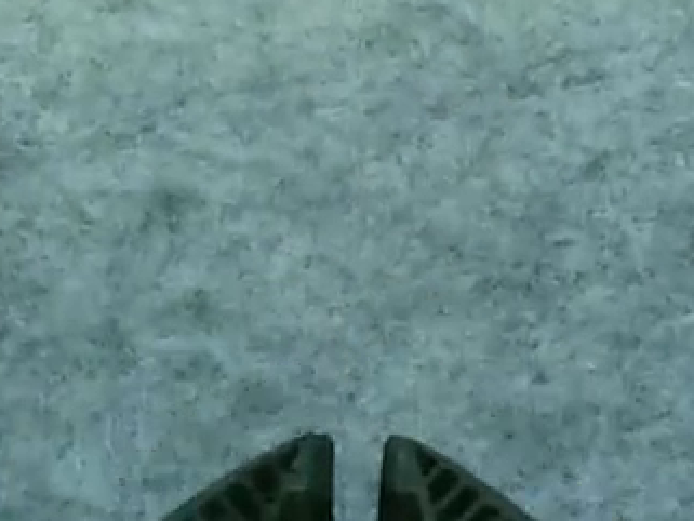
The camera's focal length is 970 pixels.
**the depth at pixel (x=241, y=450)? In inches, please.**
about 6.5 inches

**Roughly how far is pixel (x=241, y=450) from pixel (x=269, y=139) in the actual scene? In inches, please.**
about 2.4 inches

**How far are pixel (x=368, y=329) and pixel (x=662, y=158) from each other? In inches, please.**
about 2.5 inches

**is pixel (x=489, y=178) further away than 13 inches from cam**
no

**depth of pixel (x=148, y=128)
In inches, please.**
about 7.6 inches

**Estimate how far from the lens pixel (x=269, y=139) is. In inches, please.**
about 7.5 inches

